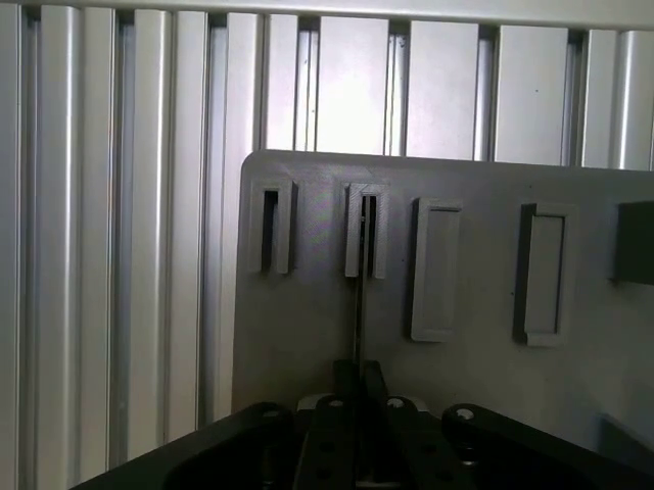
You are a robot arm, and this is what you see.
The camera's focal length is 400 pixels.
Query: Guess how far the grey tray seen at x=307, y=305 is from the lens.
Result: 16.8 centimeters.
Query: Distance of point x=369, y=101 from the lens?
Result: 17.5 centimeters.
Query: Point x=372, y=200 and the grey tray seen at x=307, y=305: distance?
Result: 5.2 centimeters.
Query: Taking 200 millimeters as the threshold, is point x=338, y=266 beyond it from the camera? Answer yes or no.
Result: No.
